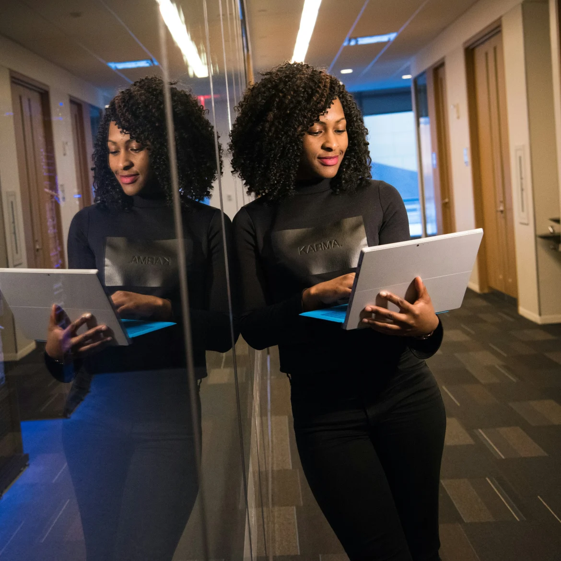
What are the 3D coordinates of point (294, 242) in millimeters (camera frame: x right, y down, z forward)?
(28, -78, 1222)

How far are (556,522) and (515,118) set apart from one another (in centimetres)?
385

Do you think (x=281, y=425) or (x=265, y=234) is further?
(x=281, y=425)

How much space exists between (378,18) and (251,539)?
6003 millimetres

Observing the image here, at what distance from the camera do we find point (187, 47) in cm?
69

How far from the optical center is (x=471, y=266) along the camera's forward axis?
1.23 metres

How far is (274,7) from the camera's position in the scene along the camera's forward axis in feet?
18.4

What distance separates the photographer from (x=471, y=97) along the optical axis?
6.36m

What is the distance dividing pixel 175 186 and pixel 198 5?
446 mm

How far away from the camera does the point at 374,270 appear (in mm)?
1035

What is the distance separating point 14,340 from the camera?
0.85 feet

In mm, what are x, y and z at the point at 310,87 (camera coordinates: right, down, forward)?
(65, -411, 1269)

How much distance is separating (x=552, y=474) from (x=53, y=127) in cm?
263

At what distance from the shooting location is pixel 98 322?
12.9 inches

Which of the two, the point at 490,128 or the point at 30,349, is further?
the point at 490,128

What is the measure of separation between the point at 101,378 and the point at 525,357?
4.16 m

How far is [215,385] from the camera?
2.40 feet

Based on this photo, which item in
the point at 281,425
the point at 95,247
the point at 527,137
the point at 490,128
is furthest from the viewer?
the point at 490,128

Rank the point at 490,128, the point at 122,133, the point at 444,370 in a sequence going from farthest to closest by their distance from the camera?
the point at 490,128, the point at 444,370, the point at 122,133

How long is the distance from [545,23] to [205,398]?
16.8 feet

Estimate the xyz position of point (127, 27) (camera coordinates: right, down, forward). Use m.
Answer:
(-0.11, -0.18, 0.41)

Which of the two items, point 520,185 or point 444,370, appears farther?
point 520,185

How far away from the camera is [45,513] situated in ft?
0.91
